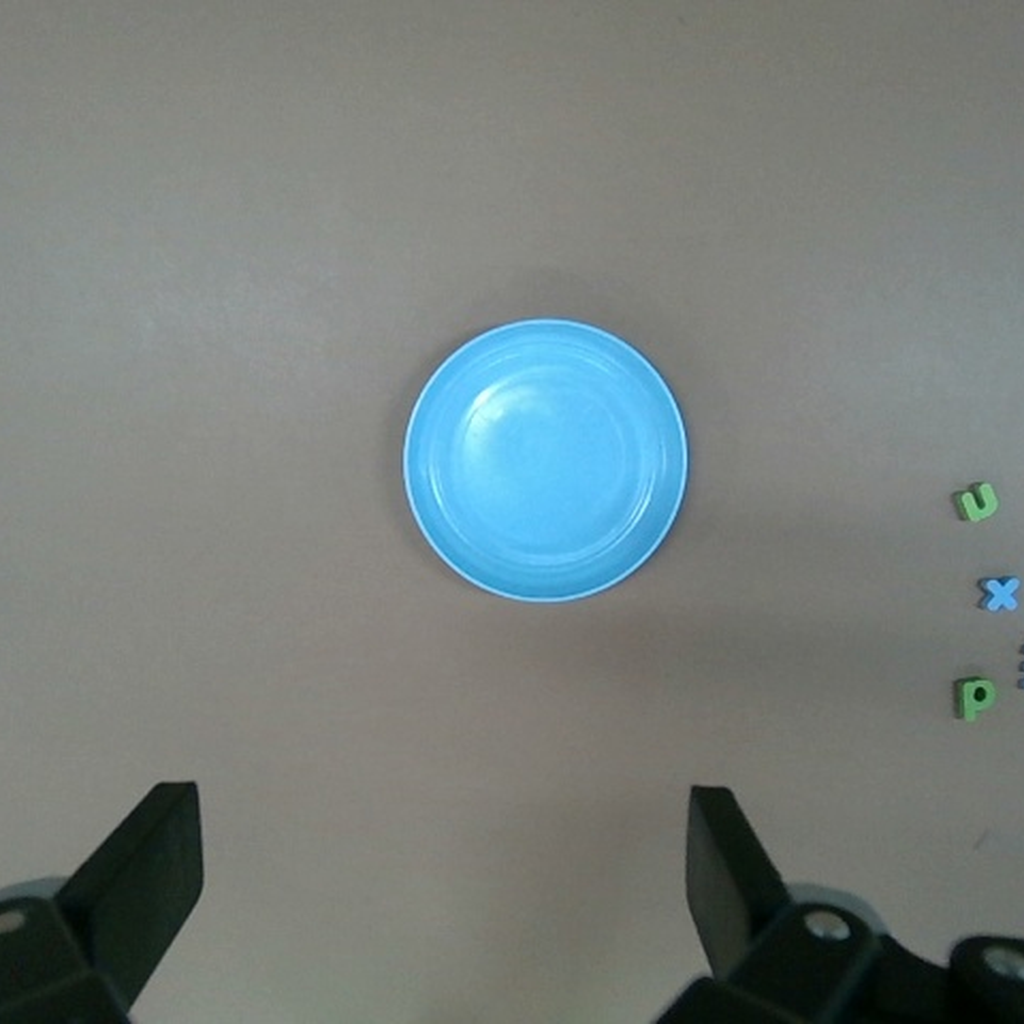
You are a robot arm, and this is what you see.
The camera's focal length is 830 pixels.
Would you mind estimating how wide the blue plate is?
The blue plate: about 20.0 centimetres.
